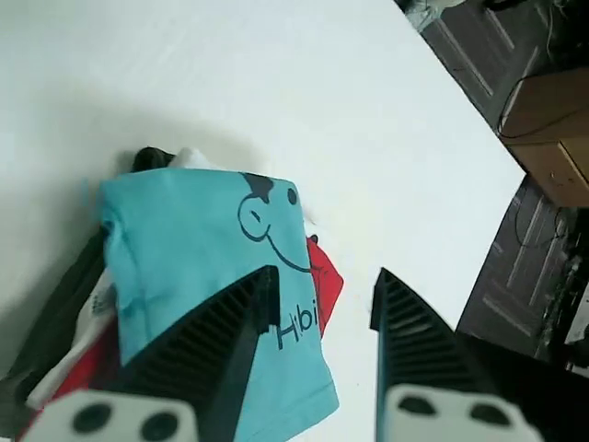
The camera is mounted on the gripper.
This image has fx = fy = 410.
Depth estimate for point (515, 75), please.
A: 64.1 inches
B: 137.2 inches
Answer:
A
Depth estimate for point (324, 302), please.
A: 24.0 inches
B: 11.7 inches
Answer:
B
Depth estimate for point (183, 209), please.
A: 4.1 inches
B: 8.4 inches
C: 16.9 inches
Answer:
B
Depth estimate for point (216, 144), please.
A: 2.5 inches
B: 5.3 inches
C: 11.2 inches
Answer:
C
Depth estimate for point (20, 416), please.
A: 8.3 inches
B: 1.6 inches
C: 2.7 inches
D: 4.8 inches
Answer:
A
